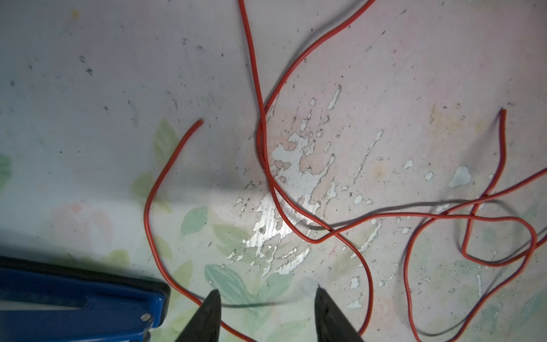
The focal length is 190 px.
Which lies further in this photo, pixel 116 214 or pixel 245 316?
pixel 245 316

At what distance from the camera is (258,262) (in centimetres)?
16.2

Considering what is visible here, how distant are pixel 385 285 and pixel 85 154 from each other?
0.877ft

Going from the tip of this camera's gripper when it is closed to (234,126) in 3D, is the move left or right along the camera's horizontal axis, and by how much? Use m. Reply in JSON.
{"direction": "left", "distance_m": 0.021}

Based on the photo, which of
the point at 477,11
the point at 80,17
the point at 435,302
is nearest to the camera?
the point at 80,17

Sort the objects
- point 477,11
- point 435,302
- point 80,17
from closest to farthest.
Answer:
point 80,17 → point 477,11 → point 435,302

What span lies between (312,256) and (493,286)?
0.215 metres

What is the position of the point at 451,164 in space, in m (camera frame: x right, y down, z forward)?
(0.157, -0.018, 0.162)

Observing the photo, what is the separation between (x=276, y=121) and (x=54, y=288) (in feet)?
0.619

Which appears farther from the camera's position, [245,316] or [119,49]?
[245,316]

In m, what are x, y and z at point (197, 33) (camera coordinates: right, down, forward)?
(-0.042, -0.087, 0.117)

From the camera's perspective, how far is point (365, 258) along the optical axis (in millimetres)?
175

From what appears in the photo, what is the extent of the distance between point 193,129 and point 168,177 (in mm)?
37

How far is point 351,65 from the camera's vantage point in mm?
132

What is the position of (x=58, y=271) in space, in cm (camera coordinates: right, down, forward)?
(-15.0, 5.6, 13.8)

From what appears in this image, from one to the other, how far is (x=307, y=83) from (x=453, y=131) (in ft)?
0.419

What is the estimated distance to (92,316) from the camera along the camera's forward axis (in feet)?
0.405

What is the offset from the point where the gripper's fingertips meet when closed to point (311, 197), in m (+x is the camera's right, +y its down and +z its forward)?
(0.037, -0.042, 0.060)

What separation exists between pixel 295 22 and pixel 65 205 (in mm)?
191

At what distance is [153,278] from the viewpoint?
0.503 ft

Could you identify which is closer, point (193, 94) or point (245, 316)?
point (193, 94)

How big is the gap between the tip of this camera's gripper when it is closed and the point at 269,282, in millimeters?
79

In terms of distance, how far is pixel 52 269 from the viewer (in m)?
0.137

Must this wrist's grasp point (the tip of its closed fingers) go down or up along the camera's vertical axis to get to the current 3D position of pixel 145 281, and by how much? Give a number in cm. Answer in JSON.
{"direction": "down", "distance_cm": 1.9}

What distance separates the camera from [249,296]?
17.0 centimetres

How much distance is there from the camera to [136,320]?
0.427ft

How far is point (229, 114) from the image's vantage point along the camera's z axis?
0.130m
